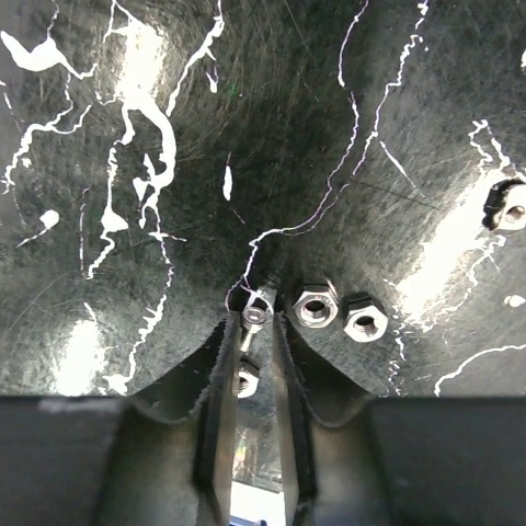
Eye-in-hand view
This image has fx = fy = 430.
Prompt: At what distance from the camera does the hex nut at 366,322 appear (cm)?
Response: 14.8 cm

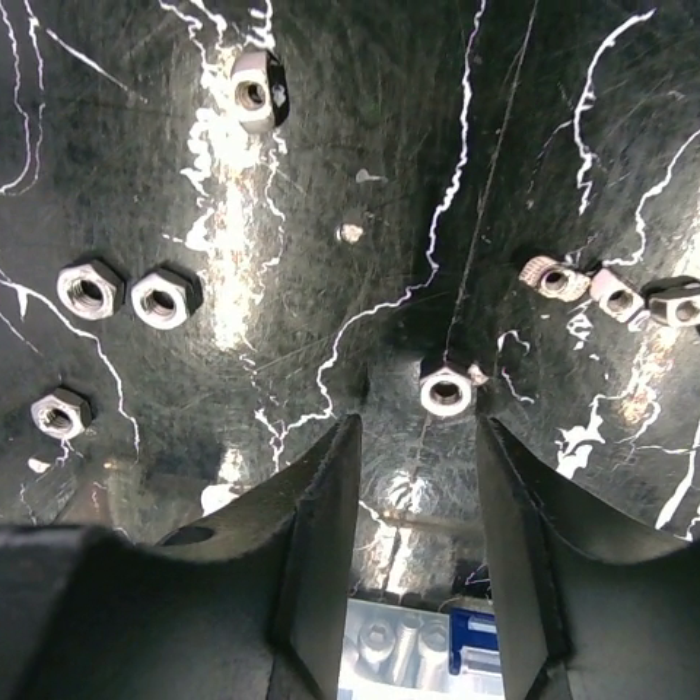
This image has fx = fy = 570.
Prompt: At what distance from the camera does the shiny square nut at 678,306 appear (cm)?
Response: 13.6 cm

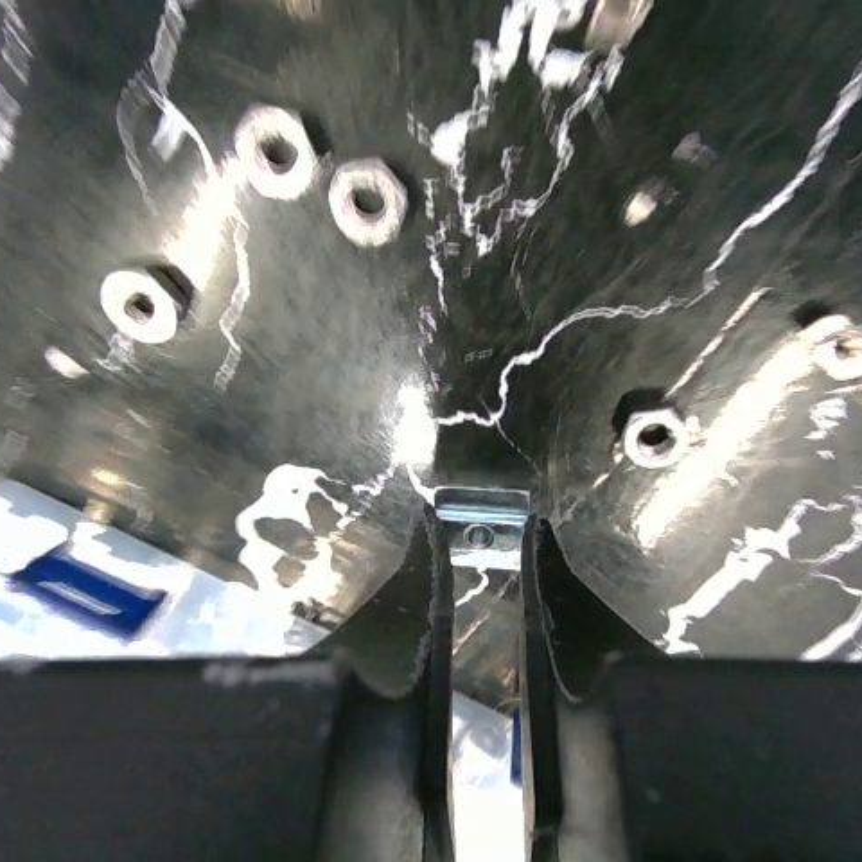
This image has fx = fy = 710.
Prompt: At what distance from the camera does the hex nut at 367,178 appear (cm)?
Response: 12.9 cm

